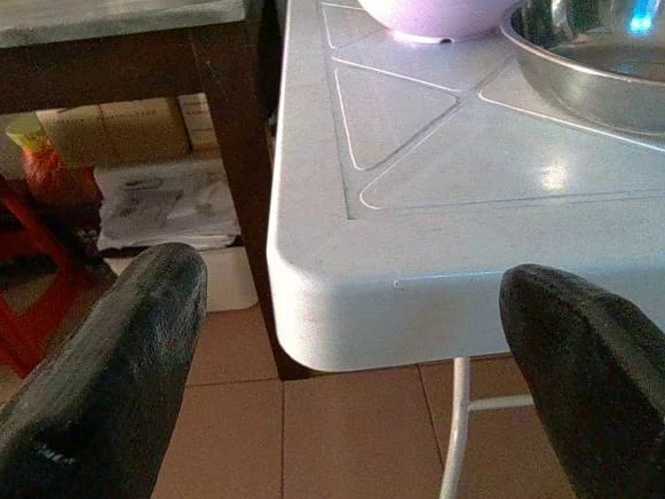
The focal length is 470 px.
**Question:** Need depth of the spot at pixel column 300, row 395 from the camera.
**Answer:** 87.8 cm

**Question:** Tell me the distance between the camera and the spot at pixel column 626, row 226.
**Answer:** 14.5 cm

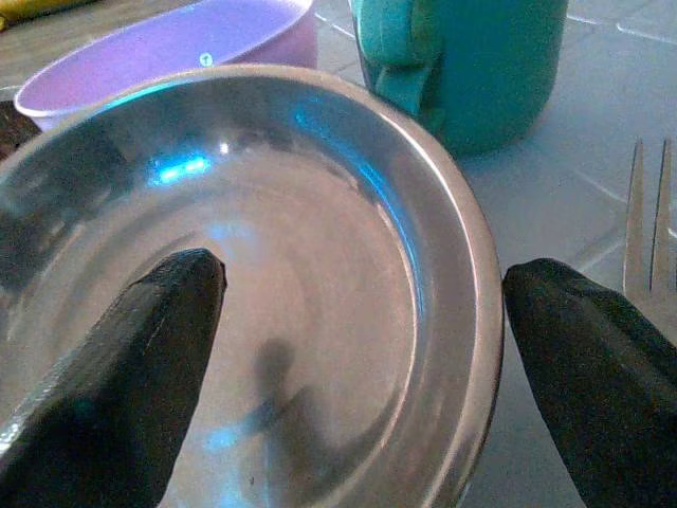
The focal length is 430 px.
**Question:** Need depth of the spot at pixel column 560, row 314 from the camera.
**Answer:** 7.5 cm

**Question:** Tell me the distance between the camera and the spot at pixel column 299, row 351.
**Answer:** 12.0 cm

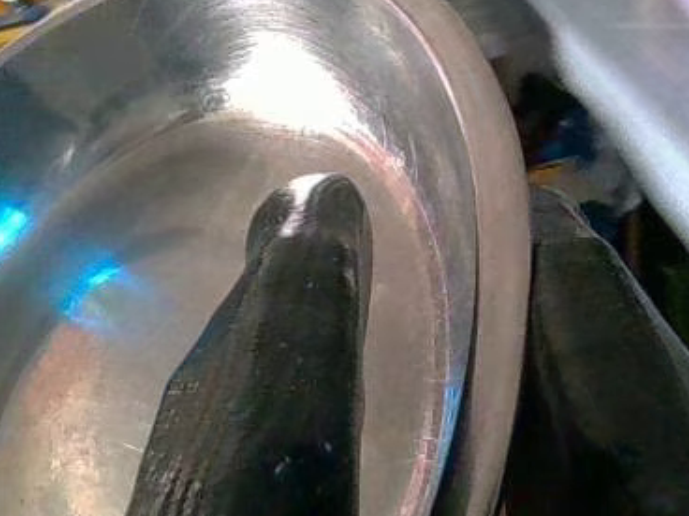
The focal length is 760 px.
**Question:** Need depth of the spot at pixel column 332, row 273 from the camera.
**Answer:** 7.4 cm

**Question:** Tell me the distance between the camera and the spot at pixel column 293, row 384.
**Answer:** 6.4 cm

